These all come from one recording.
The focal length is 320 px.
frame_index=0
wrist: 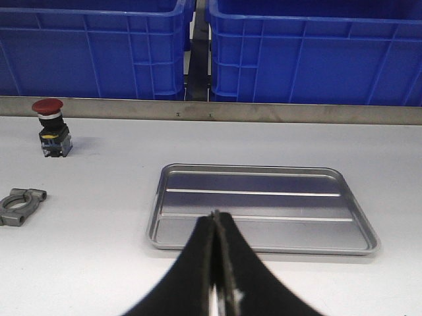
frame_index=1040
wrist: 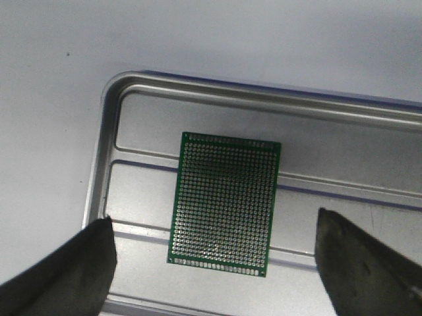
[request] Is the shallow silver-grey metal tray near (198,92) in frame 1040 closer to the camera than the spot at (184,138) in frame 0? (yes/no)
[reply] yes
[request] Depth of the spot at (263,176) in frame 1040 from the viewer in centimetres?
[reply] ~19.4 cm
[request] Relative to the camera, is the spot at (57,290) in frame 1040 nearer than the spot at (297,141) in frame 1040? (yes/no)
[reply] yes
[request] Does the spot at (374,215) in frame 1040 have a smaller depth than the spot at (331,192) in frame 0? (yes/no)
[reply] yes
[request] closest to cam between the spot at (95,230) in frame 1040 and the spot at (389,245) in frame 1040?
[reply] the spot at (95,230) in frame 1040
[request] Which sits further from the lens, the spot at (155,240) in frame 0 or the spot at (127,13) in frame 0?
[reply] the spot at (127,13) in frame 0
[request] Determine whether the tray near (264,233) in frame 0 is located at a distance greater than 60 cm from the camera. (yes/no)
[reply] no
